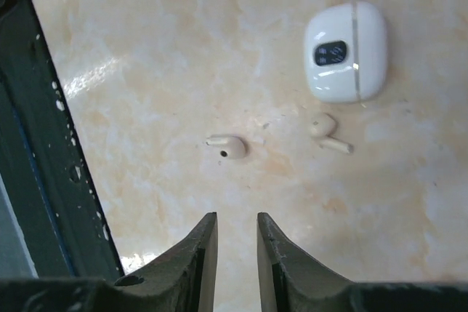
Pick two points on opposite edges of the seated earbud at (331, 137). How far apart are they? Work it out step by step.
Real size ~ 3.3 cm
Edge pixels: (311, 117), (348, 154)
Size in the image = sqrt((348 - 311)**2 + (154 - 117)**2) = 52 px
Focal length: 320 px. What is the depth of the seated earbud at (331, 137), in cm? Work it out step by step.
Distance from the camera = focal length * real size / size in the image = 320 * 3.3 / 52 = 20.3 cm
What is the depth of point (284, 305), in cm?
7.0
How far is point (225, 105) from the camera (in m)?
0.228
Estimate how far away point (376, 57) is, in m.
0.167
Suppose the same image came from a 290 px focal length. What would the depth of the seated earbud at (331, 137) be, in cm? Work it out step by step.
Distance from the camera = focal length * real size / size in the image = 290 * 3.3 / 52 = 18.4 cm
